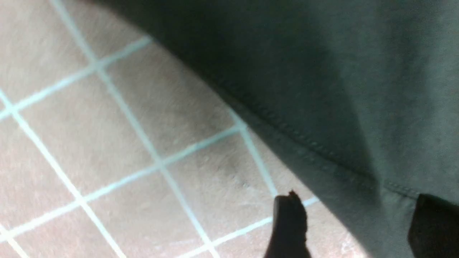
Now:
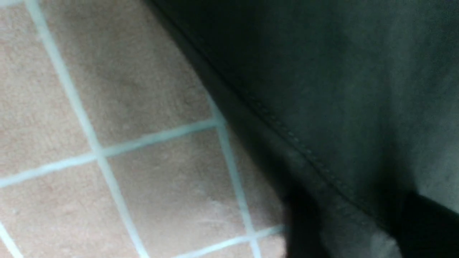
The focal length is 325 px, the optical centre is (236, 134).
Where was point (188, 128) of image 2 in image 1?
[219, 135]
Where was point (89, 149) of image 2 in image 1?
[153, 162]
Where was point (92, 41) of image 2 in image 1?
[143, 87]
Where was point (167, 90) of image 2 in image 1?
[199, 111]
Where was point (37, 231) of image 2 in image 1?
[126, 225]
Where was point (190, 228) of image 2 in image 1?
[234, 210]
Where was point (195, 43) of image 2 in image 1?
[213, 74]
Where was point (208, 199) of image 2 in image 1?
[244, 186]
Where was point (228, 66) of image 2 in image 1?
[240, 86]
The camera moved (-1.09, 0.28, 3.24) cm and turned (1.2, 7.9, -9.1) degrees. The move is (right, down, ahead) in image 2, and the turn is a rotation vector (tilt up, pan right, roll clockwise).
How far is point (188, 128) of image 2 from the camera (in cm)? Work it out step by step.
Same point in image 1: (219, 135)
Lens distortion: small
Without the rotation = (219, 135) rotated by (-1.2, -7.9, 9.1) degrees = (173, 136)
Disparity in x = 173 - 188 = -15 px
Pixels from centre = 173 - 236 = -63 px
Depth = (focal length * move right - pixels from centre * move ahead) / disparity = (325 * (-1.09) - (-63) * 3.24) / (-15) = (-354.25 - (-204.12)) / (-15) = -150.13 / (-15) = 10.0 cm
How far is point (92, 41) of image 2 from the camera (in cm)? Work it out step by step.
Same point in image 1: (143, 87)
Lens distortion: small
Without the rotation = (143, 87) rotated by (-1.2, -7.9, 9.1) degrees = (101, 73)
Disparity in y = 73 - 41 = 32 px
Pixels from centre = 73 - 134 = -61 px
Depth = (focal length * move down - pixels from centre * move ahead) / disparity = (325 * 0.28 - (-61) * 3.24) / 32 = (91 - (-197.64)) / 32 = 288.64 / 32 = 9.0 cm
